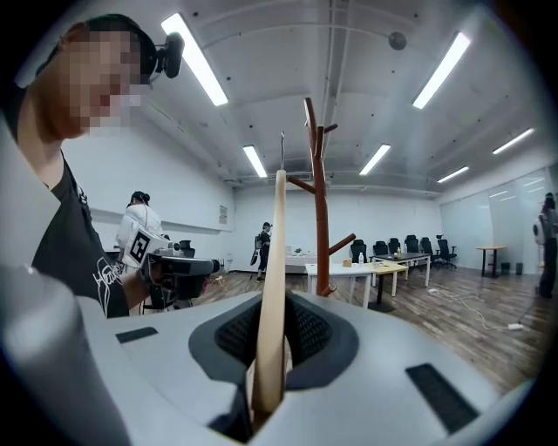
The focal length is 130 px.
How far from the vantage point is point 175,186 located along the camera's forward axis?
2139mm

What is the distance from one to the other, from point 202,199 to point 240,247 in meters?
2.099

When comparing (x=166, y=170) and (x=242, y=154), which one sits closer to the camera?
(x=166, y=170)

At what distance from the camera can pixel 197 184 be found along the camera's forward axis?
2758 mm

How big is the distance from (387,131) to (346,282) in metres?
3.939

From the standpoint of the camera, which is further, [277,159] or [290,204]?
[290,204]

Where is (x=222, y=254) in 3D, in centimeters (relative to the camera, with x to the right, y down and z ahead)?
(-174.5, 93.5, 387.2)

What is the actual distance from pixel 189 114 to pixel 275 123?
1615 millimetres

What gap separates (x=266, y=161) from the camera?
3.492 metres

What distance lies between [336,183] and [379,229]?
209.4 centimetres

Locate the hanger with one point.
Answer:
(320, 200)

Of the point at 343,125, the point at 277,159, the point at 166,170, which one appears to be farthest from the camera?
the point at 277,159

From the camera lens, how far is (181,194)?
2314 millimetres

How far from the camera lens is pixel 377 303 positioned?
1.680 m

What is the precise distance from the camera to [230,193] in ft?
14.240

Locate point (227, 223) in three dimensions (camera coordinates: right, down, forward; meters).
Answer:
(-1.683, -0.045, 4.125)

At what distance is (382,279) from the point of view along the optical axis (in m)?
1.669

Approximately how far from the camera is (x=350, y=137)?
8.727 feet
